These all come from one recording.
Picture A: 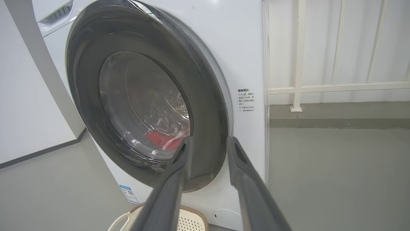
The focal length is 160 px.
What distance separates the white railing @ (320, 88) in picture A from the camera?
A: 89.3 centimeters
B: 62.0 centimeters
A
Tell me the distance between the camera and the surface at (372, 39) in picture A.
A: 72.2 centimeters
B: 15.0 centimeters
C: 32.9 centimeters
A
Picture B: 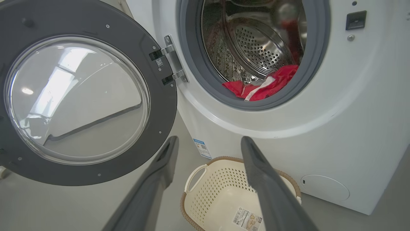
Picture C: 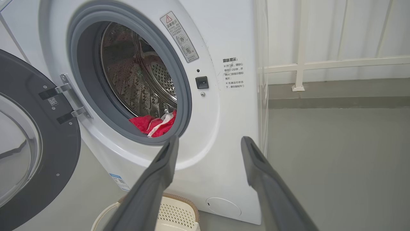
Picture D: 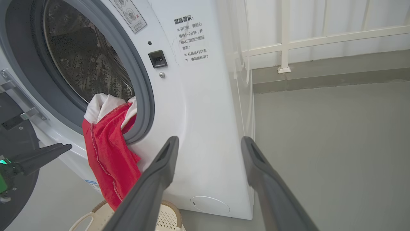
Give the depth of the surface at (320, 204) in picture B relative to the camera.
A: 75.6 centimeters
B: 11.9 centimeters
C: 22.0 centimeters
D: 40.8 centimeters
D
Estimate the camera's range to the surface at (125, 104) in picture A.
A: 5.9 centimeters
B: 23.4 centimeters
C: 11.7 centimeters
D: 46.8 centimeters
D
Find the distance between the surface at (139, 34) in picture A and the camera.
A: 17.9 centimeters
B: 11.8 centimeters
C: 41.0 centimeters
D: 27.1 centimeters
D
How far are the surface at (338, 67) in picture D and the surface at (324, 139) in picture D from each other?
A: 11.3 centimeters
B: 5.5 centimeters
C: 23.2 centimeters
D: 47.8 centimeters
D
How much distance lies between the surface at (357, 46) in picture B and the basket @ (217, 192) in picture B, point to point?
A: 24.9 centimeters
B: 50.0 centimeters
B
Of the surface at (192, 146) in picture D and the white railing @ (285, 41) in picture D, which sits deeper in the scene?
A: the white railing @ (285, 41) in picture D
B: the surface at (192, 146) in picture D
A
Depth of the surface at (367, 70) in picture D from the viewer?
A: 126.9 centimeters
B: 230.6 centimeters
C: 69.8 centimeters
C
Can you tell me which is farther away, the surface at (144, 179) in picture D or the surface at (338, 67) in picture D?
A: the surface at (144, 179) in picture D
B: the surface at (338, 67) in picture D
B
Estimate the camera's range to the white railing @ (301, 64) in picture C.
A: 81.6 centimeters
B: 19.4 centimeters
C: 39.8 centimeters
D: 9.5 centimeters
A
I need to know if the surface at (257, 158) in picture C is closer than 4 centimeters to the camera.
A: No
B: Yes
A
